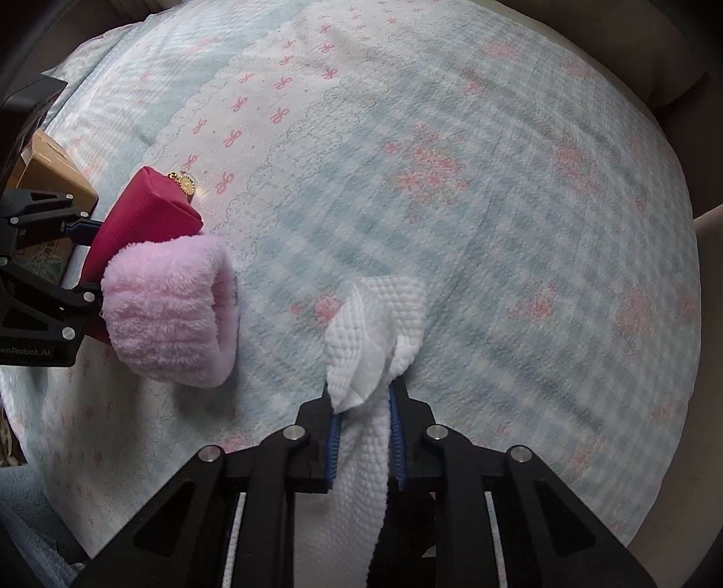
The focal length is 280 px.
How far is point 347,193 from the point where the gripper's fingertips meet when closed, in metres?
0.095

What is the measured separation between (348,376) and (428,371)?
43mm

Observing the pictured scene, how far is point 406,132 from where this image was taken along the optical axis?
13.7 cm

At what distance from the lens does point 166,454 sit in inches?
4.71

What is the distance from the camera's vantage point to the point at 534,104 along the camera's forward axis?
13.4cm

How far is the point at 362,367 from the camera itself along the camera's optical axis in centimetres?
9.4

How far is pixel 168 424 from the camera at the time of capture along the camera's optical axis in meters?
0.123

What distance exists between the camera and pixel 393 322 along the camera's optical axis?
0.111m

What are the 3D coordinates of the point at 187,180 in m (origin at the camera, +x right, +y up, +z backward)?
(-0.116, 0.084, -0.144)

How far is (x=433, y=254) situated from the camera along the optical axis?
126 mm

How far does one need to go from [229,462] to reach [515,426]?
0.123 metres

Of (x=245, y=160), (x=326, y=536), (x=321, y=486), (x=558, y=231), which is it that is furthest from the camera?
(x=245, y=160)

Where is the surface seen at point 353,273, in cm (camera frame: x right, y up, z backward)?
(-0.4, 1.6, -12.8)

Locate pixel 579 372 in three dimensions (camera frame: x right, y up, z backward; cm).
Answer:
(11.6, -3.5, -11.1)

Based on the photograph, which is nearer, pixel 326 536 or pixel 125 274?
pixel 125 274

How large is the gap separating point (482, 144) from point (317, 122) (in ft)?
0.333

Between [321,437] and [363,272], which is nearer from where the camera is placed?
[321,437]

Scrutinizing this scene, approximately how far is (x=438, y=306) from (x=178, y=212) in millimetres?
129

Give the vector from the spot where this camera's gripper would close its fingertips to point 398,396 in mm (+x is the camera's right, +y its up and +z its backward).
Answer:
(12, 4, 32)

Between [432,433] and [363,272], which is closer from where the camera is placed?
[432,433]

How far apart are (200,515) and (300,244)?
12.0 cm

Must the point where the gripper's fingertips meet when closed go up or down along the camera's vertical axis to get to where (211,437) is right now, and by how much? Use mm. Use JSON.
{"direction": "down", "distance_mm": 33}

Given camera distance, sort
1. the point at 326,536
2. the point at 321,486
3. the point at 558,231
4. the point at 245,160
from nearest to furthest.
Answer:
the point at 321,486 < the point at 326,536 < the point at 558,231 < the point at 245,160

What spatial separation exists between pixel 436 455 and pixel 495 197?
0.417 ft

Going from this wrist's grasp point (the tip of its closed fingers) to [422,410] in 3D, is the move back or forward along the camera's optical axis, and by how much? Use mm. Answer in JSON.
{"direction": "back", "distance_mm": 38}

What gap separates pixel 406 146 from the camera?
0.136 meters

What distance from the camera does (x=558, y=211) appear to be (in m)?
0.124
